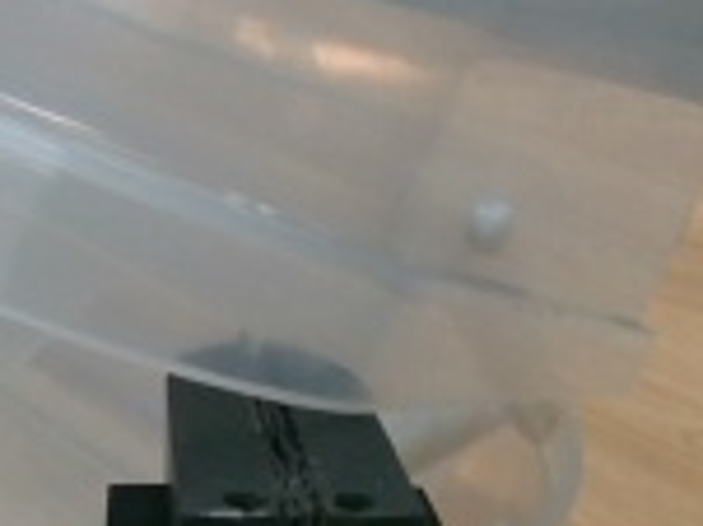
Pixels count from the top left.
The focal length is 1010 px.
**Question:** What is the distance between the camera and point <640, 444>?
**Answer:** Around 343 millimeters

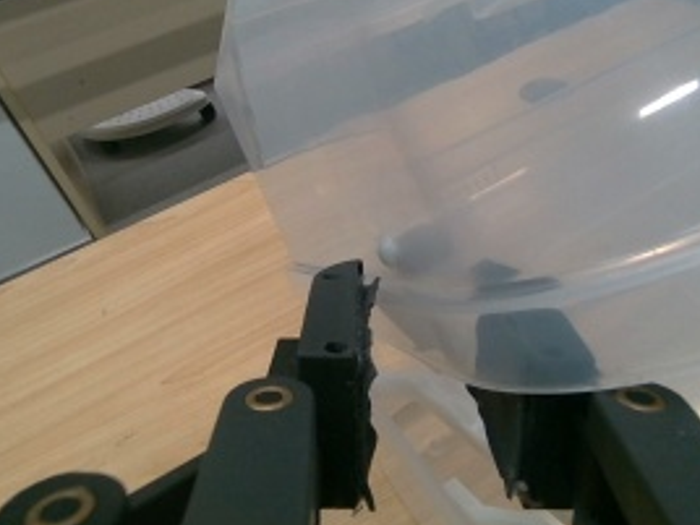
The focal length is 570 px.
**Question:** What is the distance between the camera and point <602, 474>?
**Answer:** Around 70 millimeters

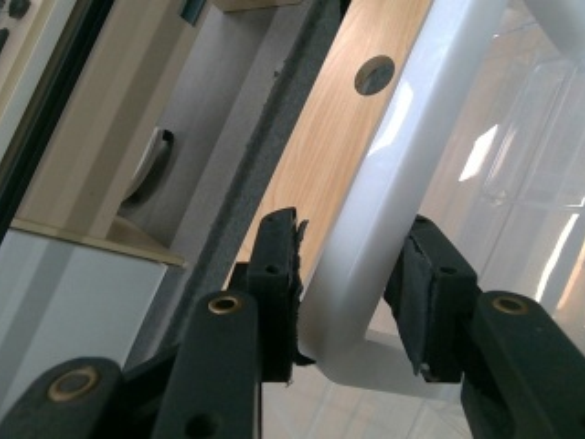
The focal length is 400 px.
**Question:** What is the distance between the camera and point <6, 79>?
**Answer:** Around 1035 millimeters

